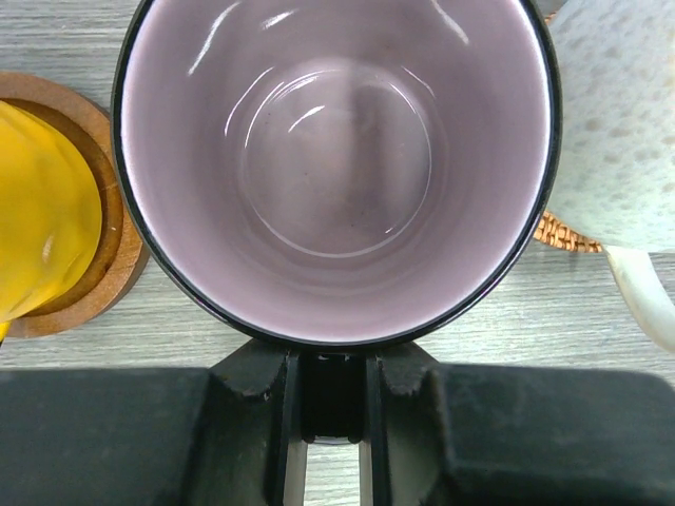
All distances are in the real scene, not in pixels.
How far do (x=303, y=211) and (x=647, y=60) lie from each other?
0.314ft

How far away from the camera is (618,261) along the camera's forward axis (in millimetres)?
156

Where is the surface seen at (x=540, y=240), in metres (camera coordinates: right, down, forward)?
(0.090, -0.006, 0.182)

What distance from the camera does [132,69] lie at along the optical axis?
3.13 inches

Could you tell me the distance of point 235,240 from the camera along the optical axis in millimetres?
110

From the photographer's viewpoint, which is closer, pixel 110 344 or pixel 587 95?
pixel 587 95

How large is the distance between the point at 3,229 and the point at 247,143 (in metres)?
0.071

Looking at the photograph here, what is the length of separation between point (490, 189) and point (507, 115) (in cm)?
1.6

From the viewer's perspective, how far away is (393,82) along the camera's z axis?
12.4 cm

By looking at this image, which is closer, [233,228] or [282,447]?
[282,447]

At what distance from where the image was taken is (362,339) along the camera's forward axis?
0.087 metres

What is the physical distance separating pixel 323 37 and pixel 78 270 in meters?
0.127

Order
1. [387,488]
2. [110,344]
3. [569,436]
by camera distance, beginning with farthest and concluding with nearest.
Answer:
1. [110,344]
2. [387,488]
3. [569,436]

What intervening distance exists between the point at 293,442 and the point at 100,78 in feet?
0.561

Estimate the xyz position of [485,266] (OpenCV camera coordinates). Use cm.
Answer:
(3.0, 0.2, 8.4)

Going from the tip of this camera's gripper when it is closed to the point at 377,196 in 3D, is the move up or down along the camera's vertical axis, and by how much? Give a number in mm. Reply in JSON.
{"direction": "up", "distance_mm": 36}

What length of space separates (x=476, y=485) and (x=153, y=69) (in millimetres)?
90

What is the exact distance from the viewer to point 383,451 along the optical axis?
0.059 meters

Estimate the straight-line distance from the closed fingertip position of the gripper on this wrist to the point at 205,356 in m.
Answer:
0.076

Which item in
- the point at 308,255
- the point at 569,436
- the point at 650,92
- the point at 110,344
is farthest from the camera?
the point at 110,344

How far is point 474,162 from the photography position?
0.103 metres

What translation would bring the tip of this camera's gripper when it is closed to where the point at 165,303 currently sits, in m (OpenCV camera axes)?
(-0.075, 0.005, 0.035)

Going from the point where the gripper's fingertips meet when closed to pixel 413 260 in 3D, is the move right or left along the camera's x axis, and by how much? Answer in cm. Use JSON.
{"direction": "right", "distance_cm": 2.2}

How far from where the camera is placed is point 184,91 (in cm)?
9.3

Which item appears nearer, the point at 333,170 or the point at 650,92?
the point at 650,92

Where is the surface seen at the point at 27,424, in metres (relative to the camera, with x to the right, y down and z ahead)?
(-0.024, 0.013, 0.032)

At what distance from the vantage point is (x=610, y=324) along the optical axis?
19.1 cm
